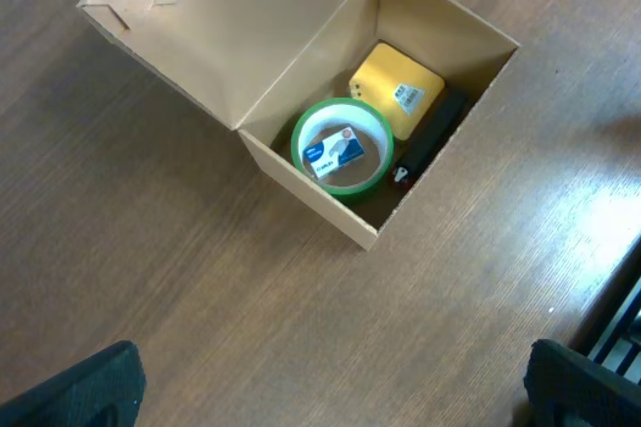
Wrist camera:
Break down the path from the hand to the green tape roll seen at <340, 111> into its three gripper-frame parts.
Right: 0.0 inches, up: 0.1 inches and forward: 11.9 inches.
